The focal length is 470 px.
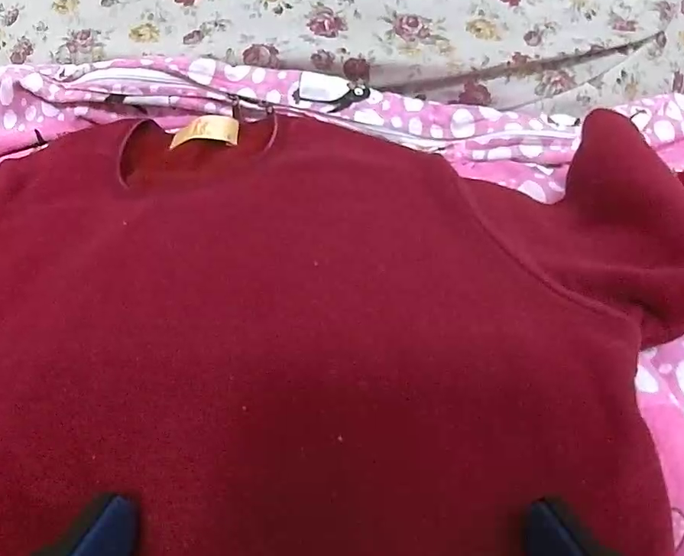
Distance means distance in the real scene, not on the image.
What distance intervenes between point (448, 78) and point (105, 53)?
255mm

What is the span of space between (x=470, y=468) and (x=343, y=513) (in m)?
0.03

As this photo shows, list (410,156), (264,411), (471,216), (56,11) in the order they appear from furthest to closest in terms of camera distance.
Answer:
(56,11) → (410,156) → (471,216) → (264,411)

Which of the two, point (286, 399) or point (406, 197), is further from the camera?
point (406, 197)

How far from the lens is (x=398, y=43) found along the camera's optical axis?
1.034 feet

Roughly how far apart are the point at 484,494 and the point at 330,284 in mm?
90

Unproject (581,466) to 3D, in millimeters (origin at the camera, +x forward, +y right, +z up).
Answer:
(103, 63, -46)

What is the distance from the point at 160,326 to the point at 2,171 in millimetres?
232

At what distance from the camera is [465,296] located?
0.16 meters

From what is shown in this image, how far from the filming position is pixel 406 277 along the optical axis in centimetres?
17.0

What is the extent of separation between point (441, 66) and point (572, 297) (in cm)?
22.1

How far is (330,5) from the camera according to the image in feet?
1.04

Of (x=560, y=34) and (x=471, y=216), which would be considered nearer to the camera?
(x=471, y=216)

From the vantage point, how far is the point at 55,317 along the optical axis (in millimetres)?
145

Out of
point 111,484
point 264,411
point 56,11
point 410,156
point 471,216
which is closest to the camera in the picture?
point 111,484

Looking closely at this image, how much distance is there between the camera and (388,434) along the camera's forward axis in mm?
113

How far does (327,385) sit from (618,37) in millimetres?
397

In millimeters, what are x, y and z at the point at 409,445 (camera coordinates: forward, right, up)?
(111, 17, -41)

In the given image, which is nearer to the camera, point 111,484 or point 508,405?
point 111,484

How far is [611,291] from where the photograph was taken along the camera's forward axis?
0.518 feet

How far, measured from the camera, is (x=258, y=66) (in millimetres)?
305

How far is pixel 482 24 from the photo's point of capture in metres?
0.32

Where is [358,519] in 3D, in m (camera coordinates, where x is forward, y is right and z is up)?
(0.095, 0.004, -0.053)
